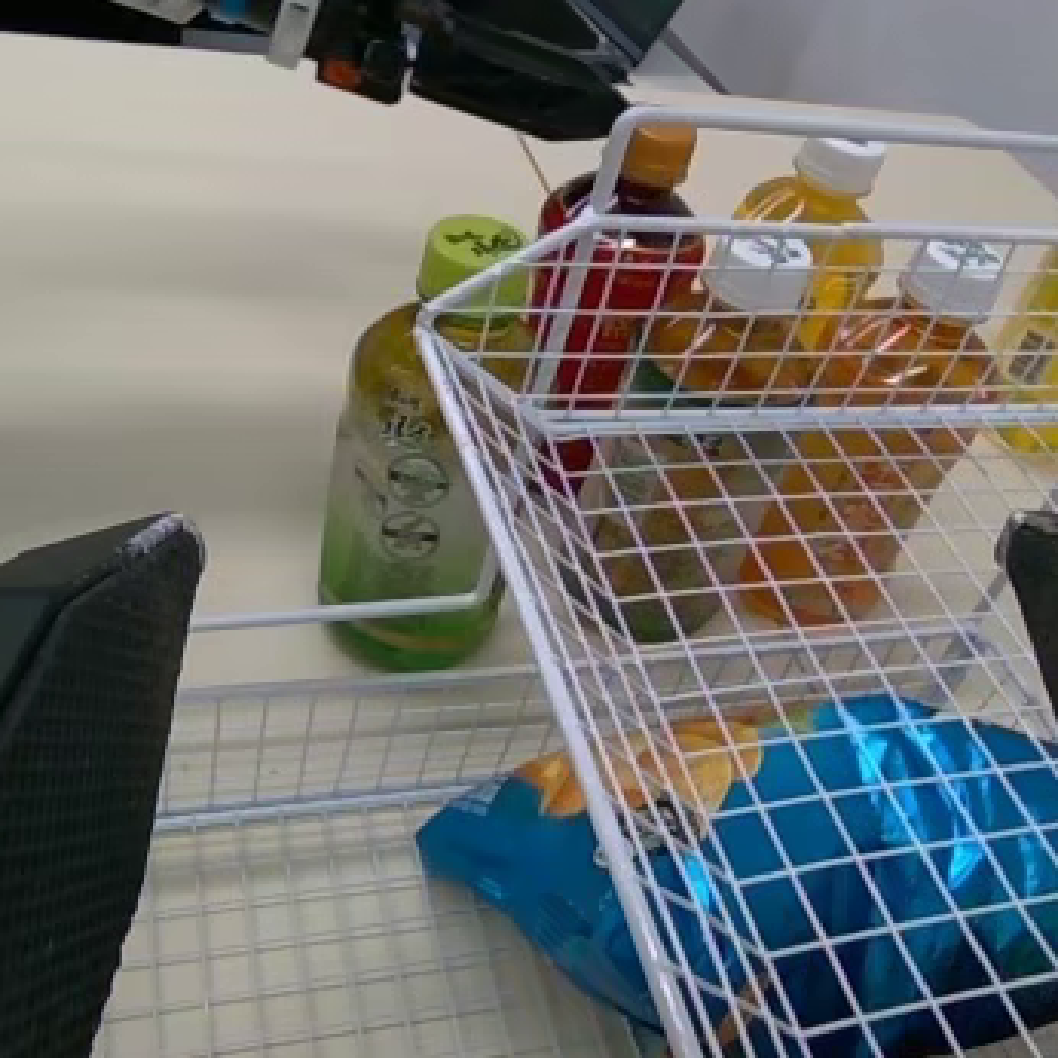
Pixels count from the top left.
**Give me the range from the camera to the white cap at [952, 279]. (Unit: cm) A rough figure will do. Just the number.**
35

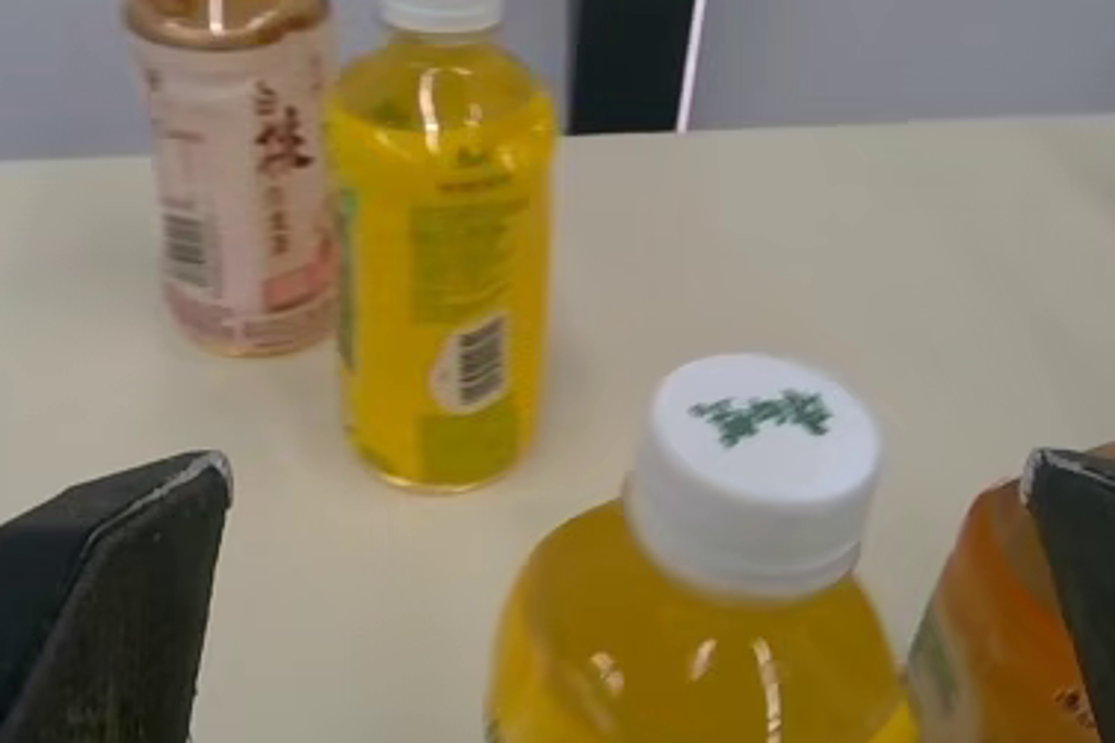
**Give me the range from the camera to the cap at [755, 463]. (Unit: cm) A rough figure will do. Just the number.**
14

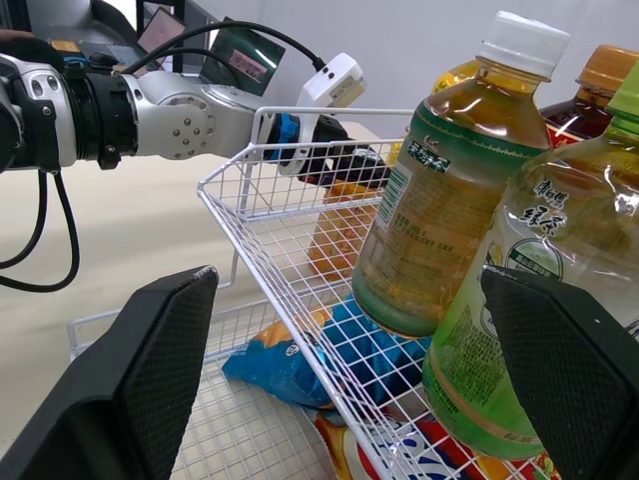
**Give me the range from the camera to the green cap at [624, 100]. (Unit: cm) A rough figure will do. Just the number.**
11

